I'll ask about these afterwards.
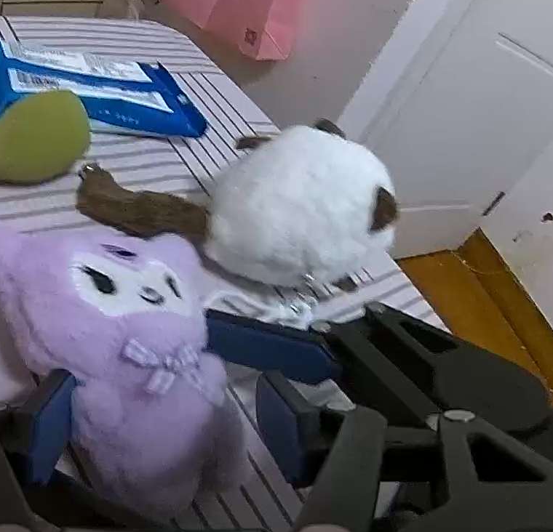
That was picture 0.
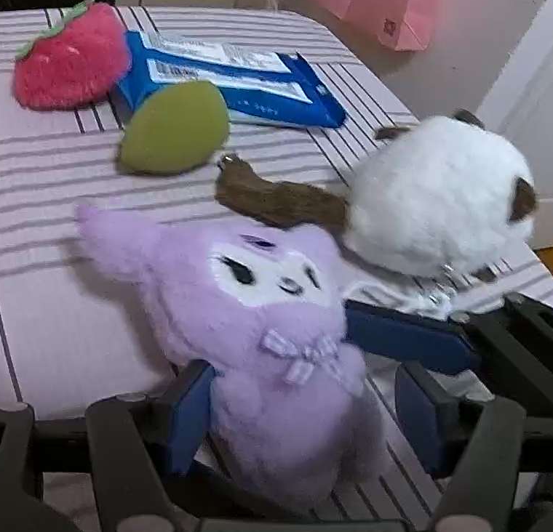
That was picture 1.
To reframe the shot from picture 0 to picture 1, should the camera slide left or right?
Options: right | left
left
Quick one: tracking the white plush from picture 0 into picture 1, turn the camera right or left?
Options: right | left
right
